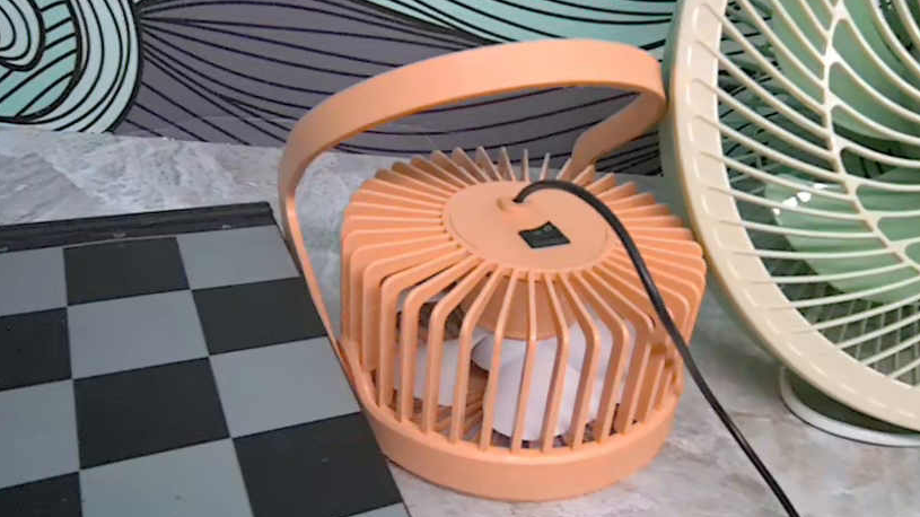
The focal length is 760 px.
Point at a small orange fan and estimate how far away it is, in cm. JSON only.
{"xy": [500, 341], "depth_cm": 21.9}
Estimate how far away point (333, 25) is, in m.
0.432
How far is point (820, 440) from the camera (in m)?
0.290
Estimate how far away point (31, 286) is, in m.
0.236
